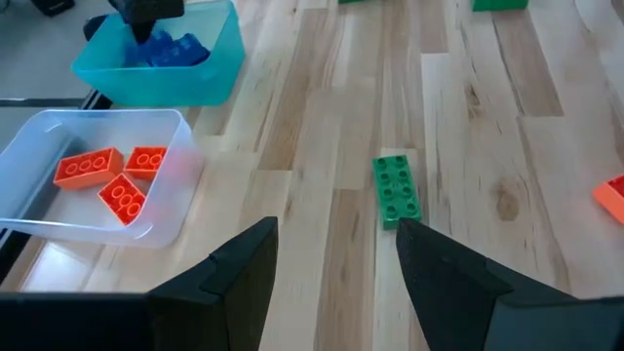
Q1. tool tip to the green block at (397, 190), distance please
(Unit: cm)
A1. About 17.1 cm from the green block at (397, 190).

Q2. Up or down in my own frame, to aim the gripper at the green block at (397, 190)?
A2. Shift down.

